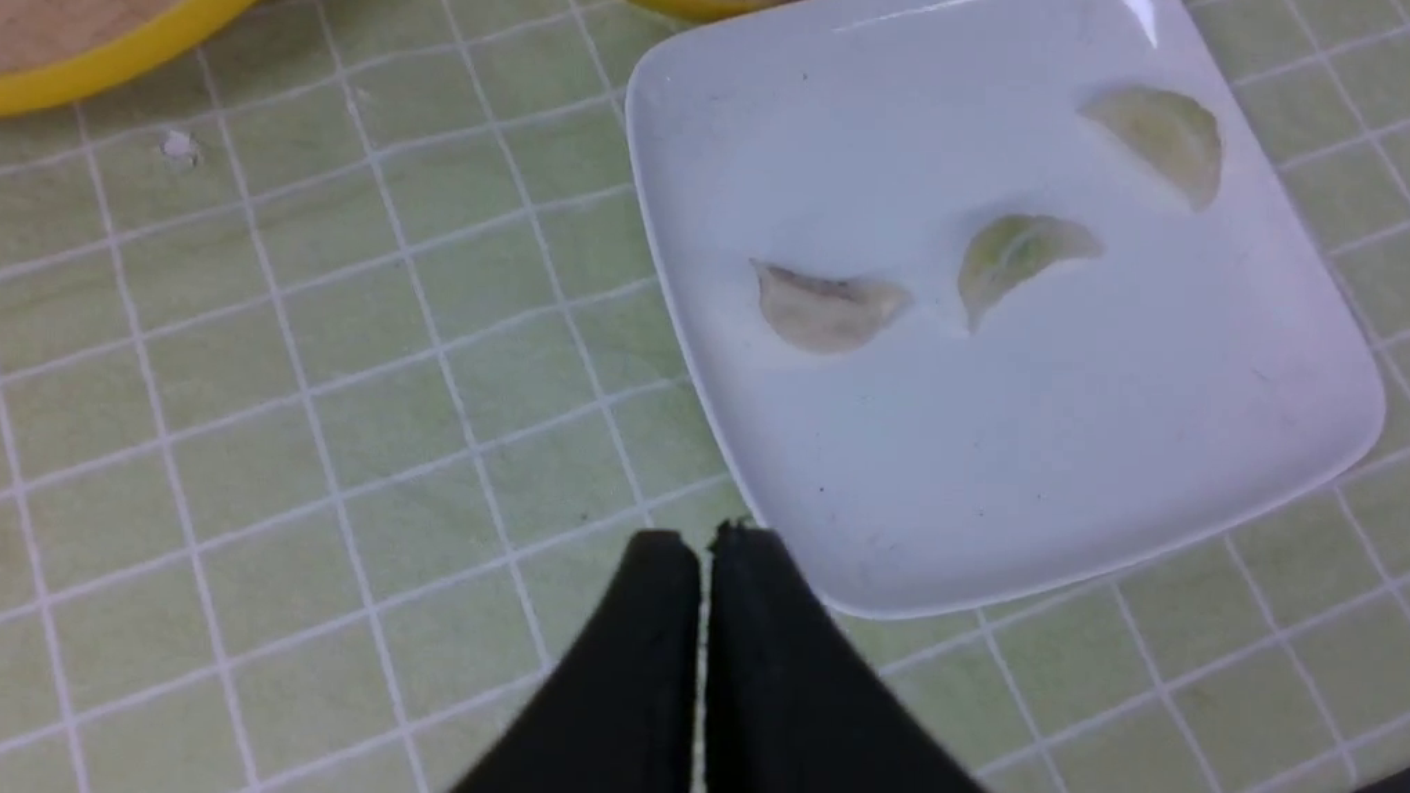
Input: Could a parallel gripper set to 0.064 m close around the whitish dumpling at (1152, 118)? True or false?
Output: True.
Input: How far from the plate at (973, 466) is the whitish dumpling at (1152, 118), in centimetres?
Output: 16.1 cm.
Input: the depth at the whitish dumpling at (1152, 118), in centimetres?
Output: 48.4 cm.
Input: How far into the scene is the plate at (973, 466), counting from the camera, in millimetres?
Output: 431 mm.
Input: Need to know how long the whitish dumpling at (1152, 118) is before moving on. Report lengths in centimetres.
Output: 5.1 cm.
